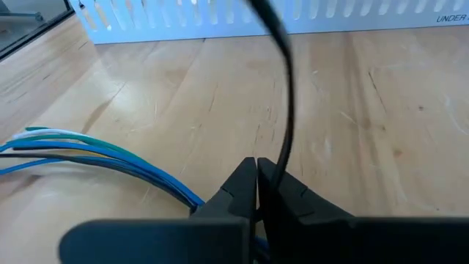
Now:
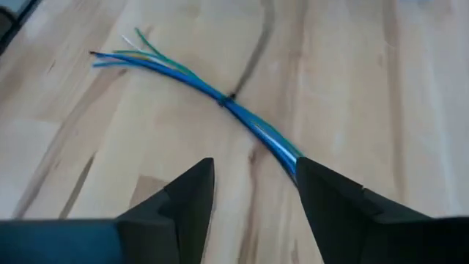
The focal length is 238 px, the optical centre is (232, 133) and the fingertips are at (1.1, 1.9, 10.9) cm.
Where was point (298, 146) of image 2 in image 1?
out of view
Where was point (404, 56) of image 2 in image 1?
out of view
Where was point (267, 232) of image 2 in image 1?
out of view
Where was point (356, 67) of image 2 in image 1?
out of view
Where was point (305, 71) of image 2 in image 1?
[393, 155]
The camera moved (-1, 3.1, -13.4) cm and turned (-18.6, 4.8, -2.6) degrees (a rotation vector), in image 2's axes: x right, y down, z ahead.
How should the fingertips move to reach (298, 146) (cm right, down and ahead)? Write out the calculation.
Same point in image 1: out of view, so can't triangulate
Estimated depth ≈ 21.7 cm
Right of the camera = (x - centre x) * depth / focal length = (298 - 232) * 21.7 / 238 = 6.0 cm
Down from the camera = (y - centre y) * depth / focal length = (146 - 133) * 21.7 / 238 = 1.2 cm
Offset = (right, down, depth) - fingertips = (6.0, 1.2, 21.7) - (1.1, 1.9, 10.9) = (4.9, -0.7, 10.8) cm
Would the fingertips close on that exact spot? no
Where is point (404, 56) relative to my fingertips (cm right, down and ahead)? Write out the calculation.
Same point in image 1: out of view, so can't triangulate
Estimated depth ≈ 26.2 cm
Right of the camera ≈ 19.2 cm
Down from the camera ≈ -8.6 cm
Offset = (right, down, depth) - fingertips = (19.2, -8.6, 26.2) - (1.1, 1.9, 10.9) = (18.1, -10.5, 15.3) cm
Would the fingertips close on that exact spot? no
